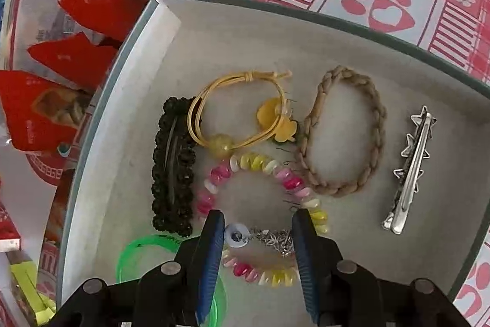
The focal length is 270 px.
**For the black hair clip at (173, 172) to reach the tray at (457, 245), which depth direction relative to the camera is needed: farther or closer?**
closer

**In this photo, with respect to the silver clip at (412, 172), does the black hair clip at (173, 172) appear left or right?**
left

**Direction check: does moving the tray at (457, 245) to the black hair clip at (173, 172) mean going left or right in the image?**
left

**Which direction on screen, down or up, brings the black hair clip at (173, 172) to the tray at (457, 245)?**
down

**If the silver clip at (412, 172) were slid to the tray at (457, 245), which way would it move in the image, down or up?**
down

